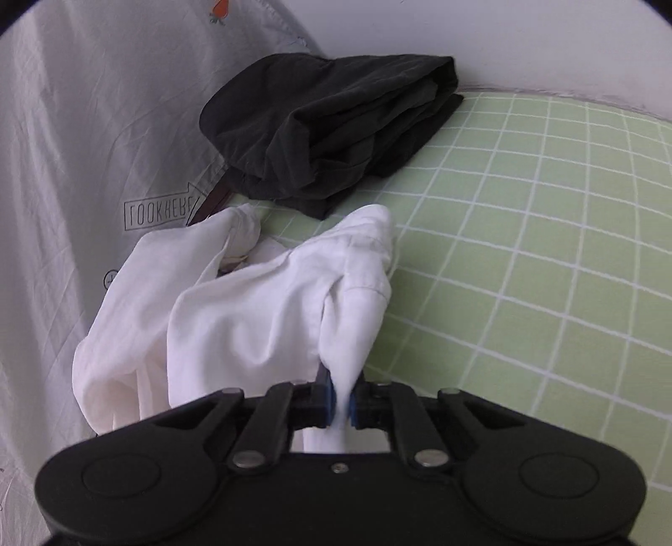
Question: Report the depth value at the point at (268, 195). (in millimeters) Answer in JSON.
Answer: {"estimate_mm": 320}

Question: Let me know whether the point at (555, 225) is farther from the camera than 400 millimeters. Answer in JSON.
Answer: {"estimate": false}

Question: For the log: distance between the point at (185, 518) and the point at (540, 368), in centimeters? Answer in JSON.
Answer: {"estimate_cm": 17.5}

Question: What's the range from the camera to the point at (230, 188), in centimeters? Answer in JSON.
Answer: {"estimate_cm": 43.8}

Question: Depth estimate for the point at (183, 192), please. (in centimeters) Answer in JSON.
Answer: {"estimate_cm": 37.6}

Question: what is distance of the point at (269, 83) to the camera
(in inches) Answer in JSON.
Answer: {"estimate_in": 13.0}

